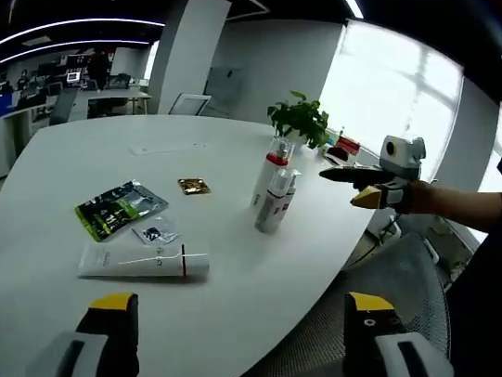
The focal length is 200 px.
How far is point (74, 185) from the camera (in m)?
0.321
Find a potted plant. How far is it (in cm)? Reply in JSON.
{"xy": [300, 118], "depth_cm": 94.9}
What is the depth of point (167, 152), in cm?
57.5
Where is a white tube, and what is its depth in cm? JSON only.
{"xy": [144, 262], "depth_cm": 22.4}
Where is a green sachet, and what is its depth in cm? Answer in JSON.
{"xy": [121, 207], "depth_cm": 31.4}
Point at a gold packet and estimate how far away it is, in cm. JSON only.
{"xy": [192, 186], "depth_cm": 44.8}
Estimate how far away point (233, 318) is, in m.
0.219
